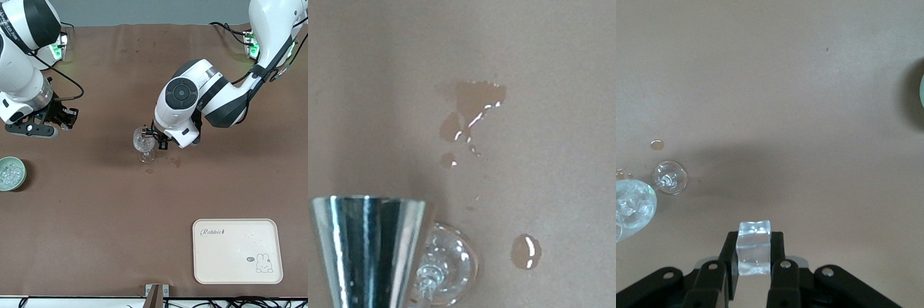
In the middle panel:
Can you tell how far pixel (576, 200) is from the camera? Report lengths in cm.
32.7

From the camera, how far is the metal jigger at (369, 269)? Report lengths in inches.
4.9

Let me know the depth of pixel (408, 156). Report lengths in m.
0.325

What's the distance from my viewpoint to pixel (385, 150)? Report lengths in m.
0.325

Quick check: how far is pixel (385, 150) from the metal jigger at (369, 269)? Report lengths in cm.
20.4

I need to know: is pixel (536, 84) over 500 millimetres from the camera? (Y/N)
N

